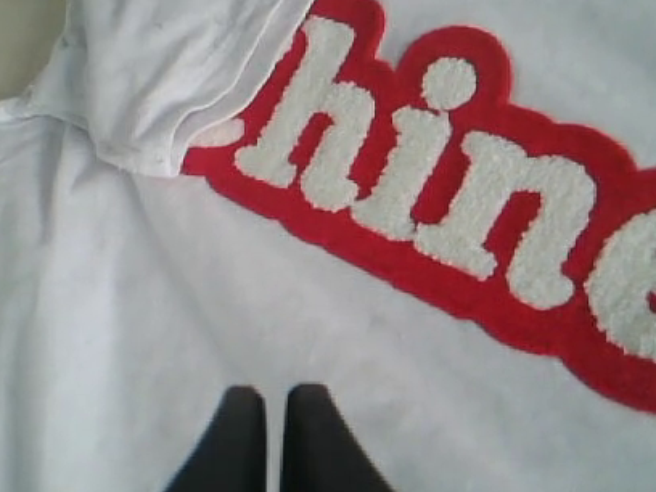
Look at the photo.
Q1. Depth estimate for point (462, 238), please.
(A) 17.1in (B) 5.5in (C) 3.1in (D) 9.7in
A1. D

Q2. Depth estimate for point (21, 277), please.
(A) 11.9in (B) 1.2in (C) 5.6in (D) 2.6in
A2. A

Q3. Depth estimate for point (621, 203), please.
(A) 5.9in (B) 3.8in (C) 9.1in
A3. C

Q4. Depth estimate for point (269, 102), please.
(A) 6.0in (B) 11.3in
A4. B

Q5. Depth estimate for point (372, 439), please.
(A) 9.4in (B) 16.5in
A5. A

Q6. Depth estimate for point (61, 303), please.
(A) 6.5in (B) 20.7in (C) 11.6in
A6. C

